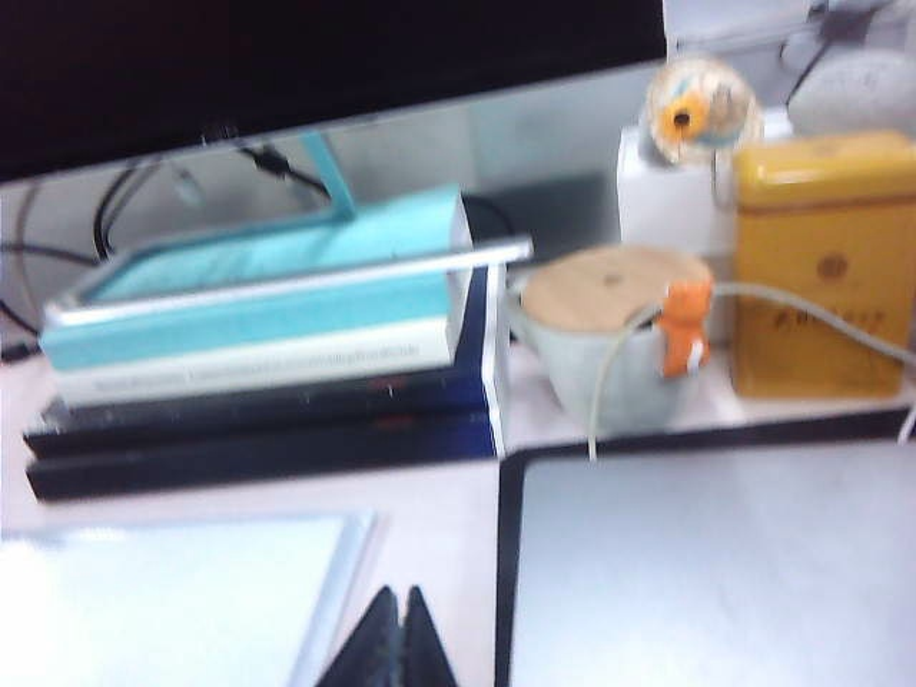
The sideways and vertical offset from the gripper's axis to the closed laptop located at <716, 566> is 0.102 meters to the right and 0.121 meters down.
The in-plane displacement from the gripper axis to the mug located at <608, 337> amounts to 0.075 meters to the right and 0.085 meters down.
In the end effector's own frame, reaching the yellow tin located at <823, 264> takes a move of 0.183 meters to the right, 0.057 meters down and 0.242 meters forward.
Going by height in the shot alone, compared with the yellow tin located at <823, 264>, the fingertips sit lower.
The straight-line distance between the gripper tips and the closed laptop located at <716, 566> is 0.191 meters.
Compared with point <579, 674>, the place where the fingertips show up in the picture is higher.
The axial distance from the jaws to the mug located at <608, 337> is 0.216 meters.
